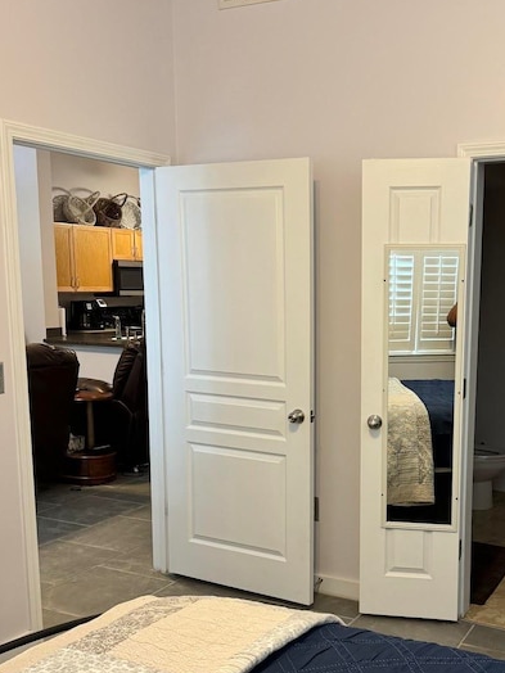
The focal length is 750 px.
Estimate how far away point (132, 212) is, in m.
8.180
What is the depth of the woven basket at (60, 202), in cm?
744.9
